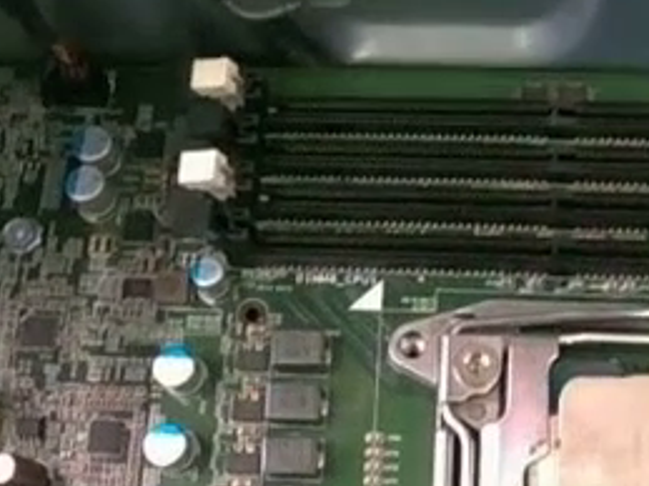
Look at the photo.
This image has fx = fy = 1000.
From the lens, point column 567, row 384 is about 18.2 cm away.
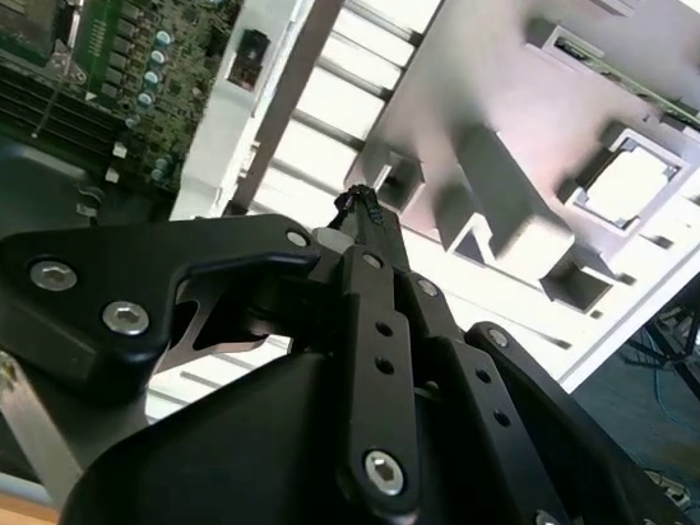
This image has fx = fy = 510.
From the lens, point column 511, row 501 is about 7.1 cm away.
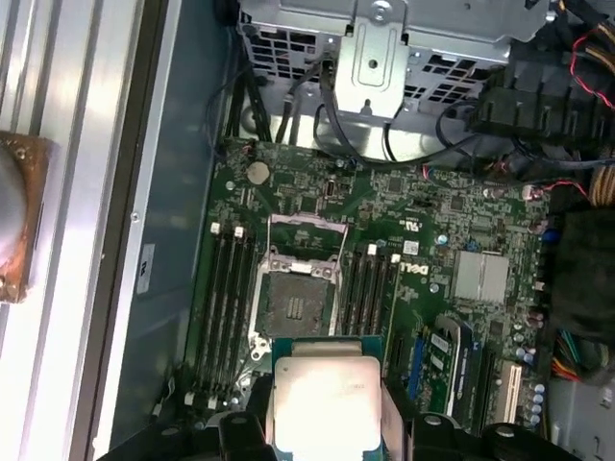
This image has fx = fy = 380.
From the lens, point column 341, row 321 is about 34.0 cm away.
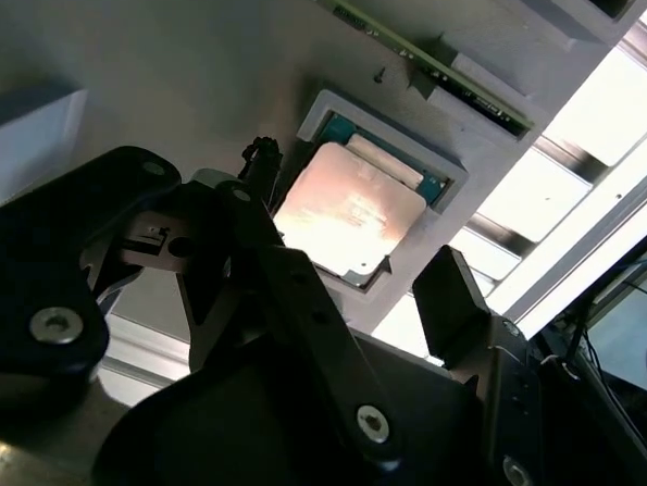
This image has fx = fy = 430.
From the lens, point column 463, row 261 is about 15.0 cm away.
